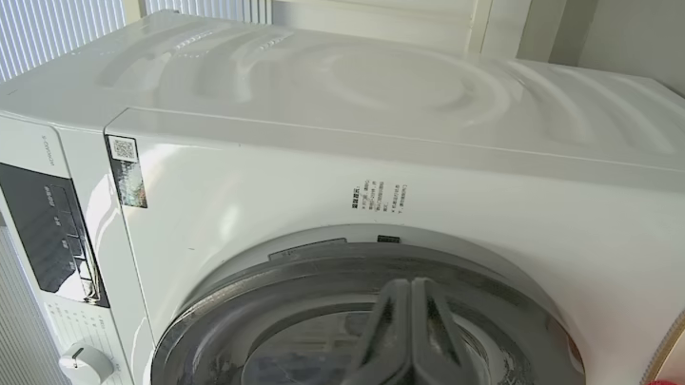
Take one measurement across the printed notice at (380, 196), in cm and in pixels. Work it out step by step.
True size ≈ 4.8 cm
Endpoints: (352, 194), (405, 198)
Apparent size = √((405 − 352)² + (198 − 194)²) = 53 px
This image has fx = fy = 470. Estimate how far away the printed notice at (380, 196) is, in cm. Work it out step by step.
Distance from the camera = focal length × true size / apparent size = 470 × 4.8 / 53 = 42.6 cm
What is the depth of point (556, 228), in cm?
43.5
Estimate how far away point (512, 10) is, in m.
1.211
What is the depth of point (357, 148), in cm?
42.0
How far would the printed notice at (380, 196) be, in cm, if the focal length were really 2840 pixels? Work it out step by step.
Distance from the camera = focal length × true size / apparent size = 2840 × 4.8 / 53 = 257.2 cm
